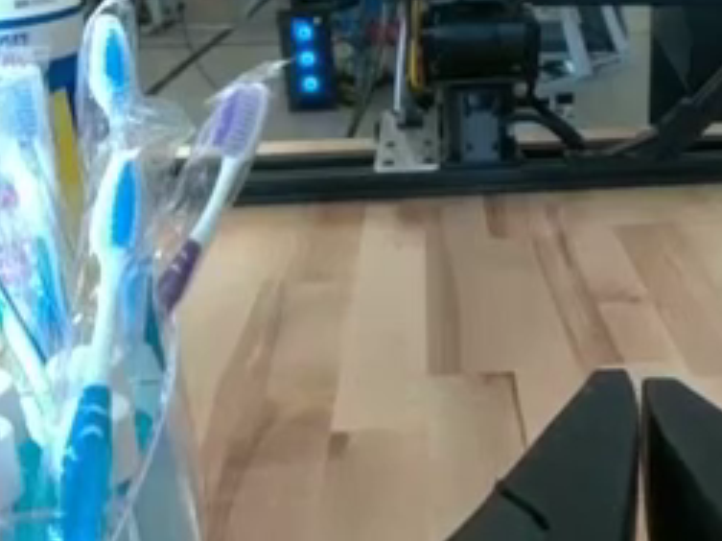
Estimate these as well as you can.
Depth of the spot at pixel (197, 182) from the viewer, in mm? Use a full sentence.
The z-distance from the camera to the spot at pixel (197, 182) is 370 millimeters.
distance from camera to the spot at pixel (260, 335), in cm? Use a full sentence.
Relative to the camera, the spot at pixel (260, 335) sits at a depth of 55.4 centimeters.
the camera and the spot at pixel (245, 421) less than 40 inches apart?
Yes
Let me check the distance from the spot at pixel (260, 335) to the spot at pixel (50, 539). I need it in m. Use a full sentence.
Going straight from the spot at pixel (260, 335) to the spot at pixel (50, 539) covers 0.294 meters.
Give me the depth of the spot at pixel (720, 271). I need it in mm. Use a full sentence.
Relative to the camera, the spot at pixel (720, 271) sits at a depth of 580 millimeters.
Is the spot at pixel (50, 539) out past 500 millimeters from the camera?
No
